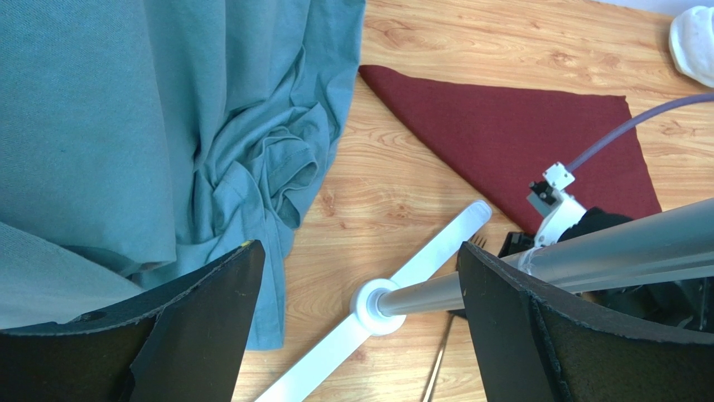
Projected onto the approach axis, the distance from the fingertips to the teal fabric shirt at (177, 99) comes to 14.9 cm.
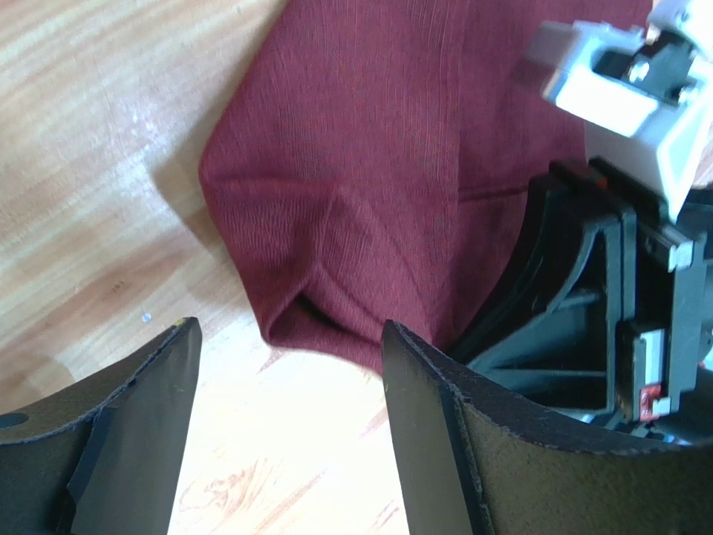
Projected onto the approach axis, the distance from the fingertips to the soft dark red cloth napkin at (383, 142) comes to 9.6 cm.
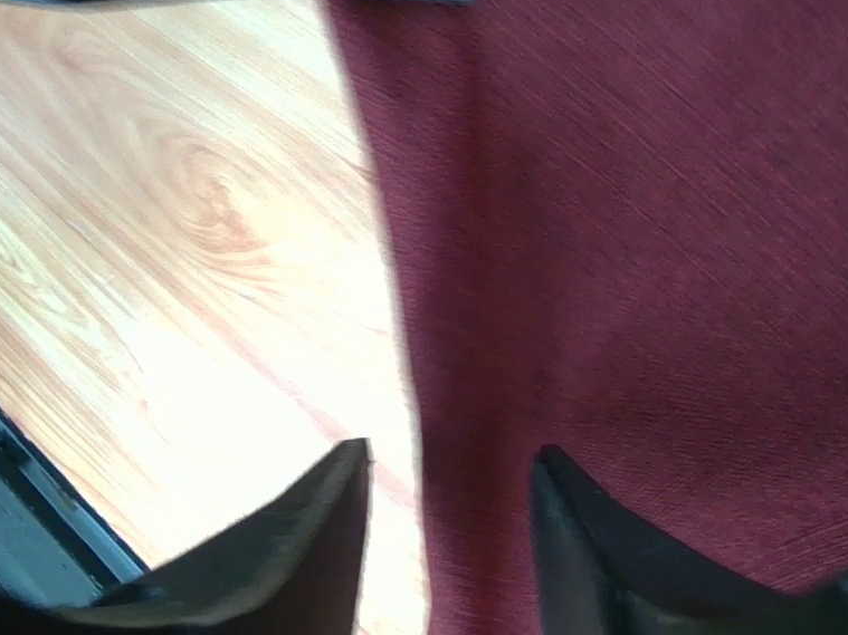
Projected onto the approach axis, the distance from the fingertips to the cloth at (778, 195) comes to 2.7 cm.
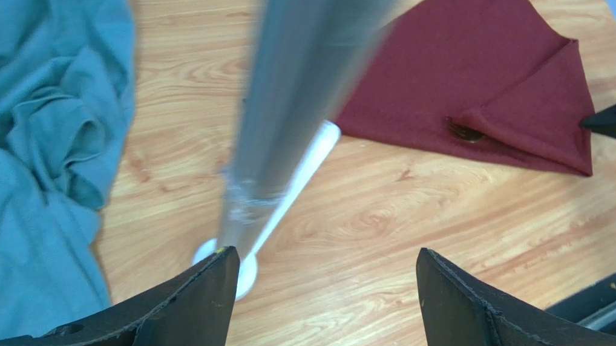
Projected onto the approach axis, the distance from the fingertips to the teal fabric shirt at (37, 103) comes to 19.4 cm.
